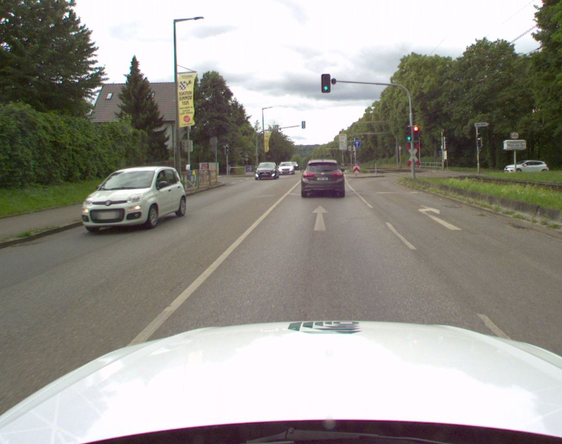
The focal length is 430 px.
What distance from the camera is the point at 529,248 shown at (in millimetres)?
6844

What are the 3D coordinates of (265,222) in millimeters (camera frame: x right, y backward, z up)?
(-331, -10724, 19)

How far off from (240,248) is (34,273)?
120 inches

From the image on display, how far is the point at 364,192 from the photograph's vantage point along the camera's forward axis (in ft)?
62.8

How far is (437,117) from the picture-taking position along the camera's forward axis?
165 feet

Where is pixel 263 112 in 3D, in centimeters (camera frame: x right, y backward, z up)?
(-292, -7554, 1910)

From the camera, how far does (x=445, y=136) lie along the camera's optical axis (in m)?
48.6

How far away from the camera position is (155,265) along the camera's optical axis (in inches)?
271

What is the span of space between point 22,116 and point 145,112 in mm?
34763

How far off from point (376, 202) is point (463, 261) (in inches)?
341

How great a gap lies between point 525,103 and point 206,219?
41433mm

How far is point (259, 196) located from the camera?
18.9 metres

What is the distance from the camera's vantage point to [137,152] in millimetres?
27229

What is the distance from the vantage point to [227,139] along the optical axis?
162ft

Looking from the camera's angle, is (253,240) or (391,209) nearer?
(253,240)

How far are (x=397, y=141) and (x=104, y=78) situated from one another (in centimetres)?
5415

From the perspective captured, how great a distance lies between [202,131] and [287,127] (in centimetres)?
1036

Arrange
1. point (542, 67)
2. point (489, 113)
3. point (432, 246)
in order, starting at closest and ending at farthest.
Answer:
point (432, 246)
point (542, 67)
point (489, 113)

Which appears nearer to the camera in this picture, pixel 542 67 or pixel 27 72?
pixel 27 72

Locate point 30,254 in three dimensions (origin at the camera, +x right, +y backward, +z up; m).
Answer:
(-4.65, -8.78, -0.54)

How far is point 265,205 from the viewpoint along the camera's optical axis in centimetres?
1487

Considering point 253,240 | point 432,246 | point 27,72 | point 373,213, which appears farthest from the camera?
point 27,72

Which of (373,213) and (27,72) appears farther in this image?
(27,72)
